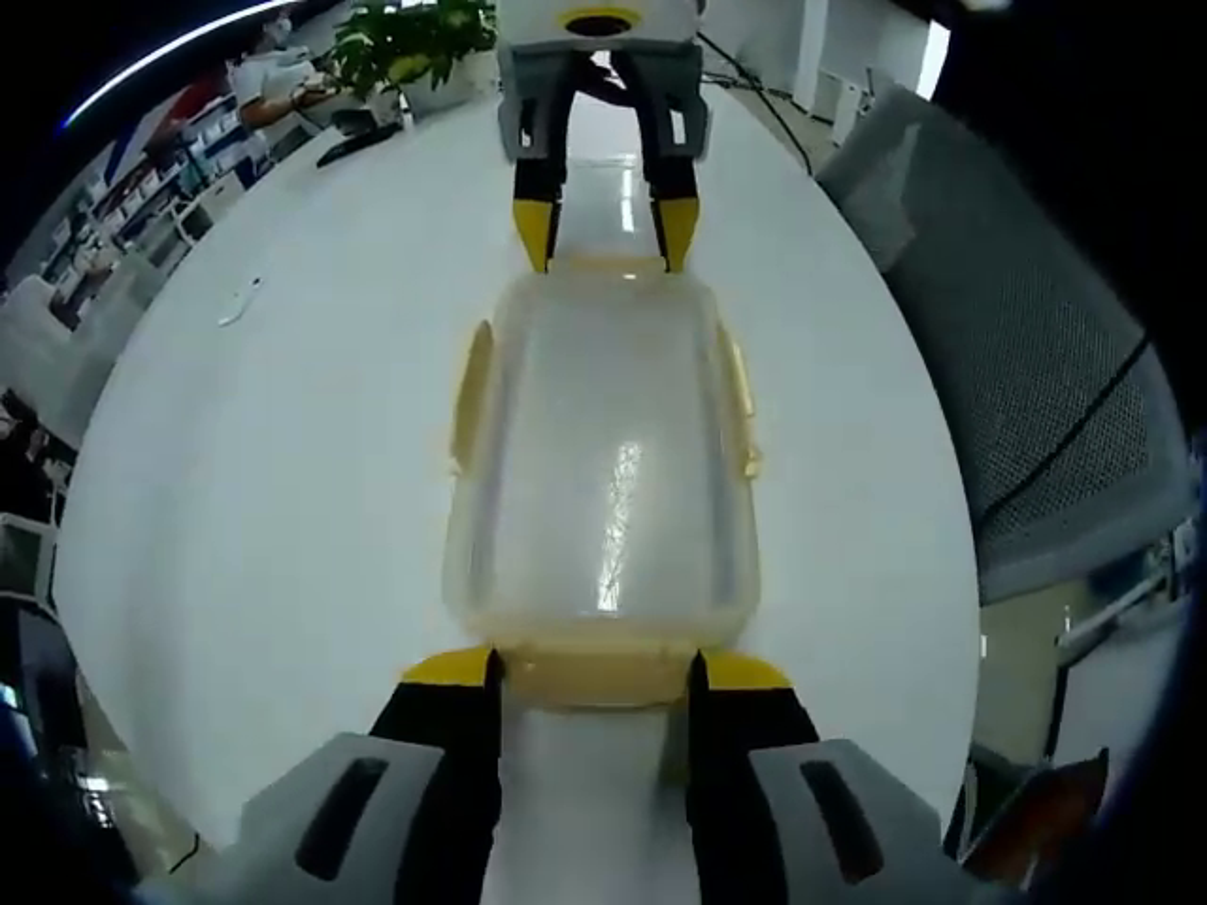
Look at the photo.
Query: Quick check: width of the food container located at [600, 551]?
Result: Around 0.116 m across.
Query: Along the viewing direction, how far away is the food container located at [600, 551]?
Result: About 0.139 m from the camera.
